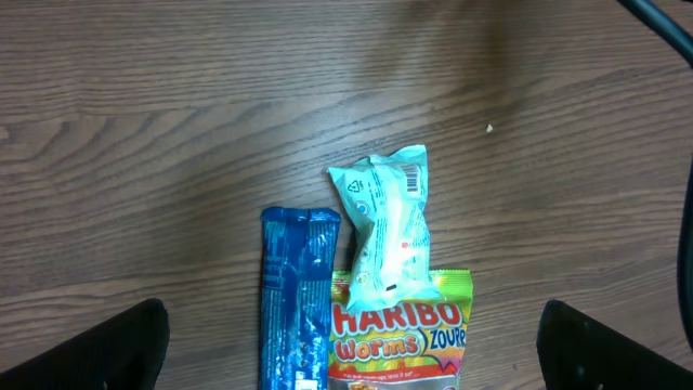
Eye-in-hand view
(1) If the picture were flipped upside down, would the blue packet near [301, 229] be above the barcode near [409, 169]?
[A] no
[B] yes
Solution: B
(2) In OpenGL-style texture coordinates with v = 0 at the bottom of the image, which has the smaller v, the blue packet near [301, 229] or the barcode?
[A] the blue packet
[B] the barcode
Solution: A
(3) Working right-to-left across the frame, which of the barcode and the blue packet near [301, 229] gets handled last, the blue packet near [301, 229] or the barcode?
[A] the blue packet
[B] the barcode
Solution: A
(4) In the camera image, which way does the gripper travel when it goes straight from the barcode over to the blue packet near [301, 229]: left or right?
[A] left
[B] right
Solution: A
